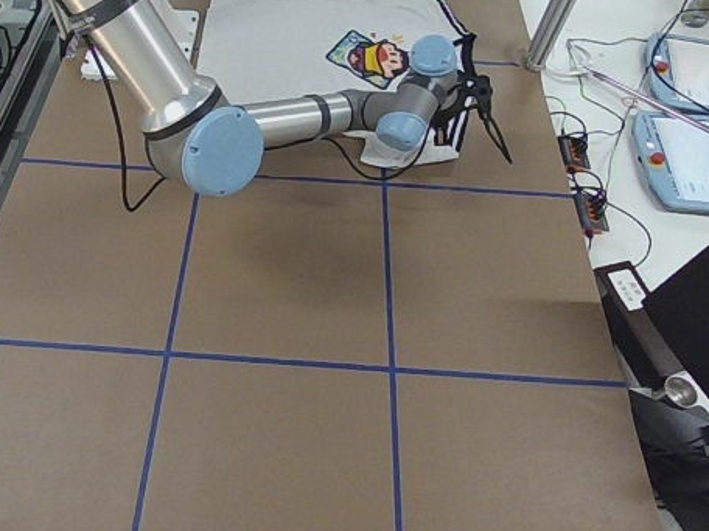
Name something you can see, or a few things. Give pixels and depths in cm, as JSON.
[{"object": "black laptop", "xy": [697, 350], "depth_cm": 92.7}]
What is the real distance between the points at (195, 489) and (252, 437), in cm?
11.8
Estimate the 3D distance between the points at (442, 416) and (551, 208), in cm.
51.3
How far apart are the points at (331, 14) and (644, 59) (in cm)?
88.6
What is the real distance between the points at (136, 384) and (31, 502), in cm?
22.7
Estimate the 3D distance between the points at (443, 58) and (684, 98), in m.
0.947
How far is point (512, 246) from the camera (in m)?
1.153
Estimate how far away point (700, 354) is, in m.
0.923
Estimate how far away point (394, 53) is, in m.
1.475
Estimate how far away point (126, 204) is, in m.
1.195
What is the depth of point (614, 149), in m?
1.430
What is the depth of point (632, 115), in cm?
149.2
